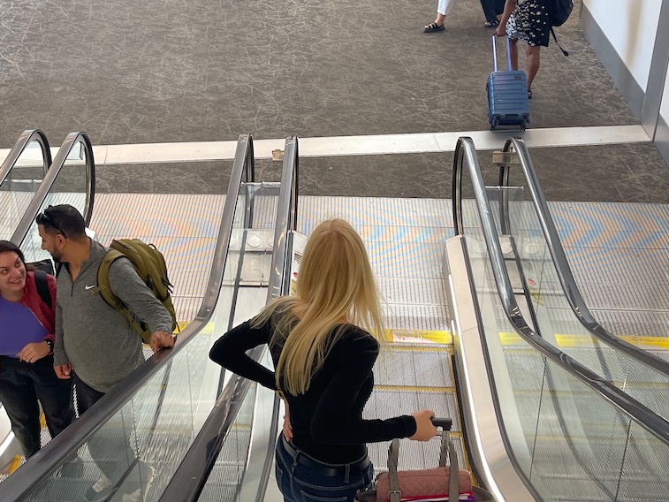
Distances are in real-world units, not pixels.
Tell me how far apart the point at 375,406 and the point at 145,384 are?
7.45ft

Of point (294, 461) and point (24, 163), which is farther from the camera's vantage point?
point (24, 163)

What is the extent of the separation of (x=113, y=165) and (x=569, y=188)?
3.62 metres

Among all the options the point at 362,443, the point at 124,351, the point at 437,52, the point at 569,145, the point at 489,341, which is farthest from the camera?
the point at 437,52

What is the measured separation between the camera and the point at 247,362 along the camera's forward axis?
9.48ft

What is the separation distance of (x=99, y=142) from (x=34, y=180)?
4.62 feet

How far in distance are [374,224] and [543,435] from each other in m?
3.12

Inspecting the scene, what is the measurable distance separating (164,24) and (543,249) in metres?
6.34

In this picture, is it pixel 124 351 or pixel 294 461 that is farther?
pixel 124 351

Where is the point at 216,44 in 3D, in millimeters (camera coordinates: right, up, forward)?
(-1225, 2152, 10115)

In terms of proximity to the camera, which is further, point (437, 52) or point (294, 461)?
point (437, 52)

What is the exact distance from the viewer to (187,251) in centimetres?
694

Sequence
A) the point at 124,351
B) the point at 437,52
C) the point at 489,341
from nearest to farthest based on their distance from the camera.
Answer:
the point at 124,351 < the point at 489,341 < the point at 437,52

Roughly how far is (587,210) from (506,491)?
329 cm

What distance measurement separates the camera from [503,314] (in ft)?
17.7

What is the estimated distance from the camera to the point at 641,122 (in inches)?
344

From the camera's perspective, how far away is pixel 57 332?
3565mm

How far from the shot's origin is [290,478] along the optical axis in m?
3.03

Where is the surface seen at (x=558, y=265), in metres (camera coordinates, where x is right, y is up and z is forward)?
(1.10, -0.07, 4.99)

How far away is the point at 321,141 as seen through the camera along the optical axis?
27.3ft

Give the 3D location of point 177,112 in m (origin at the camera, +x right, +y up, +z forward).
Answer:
(-1.42, 1.25, 8.78)

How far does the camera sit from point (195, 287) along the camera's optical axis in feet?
21.5

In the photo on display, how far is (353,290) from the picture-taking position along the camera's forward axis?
104 inches
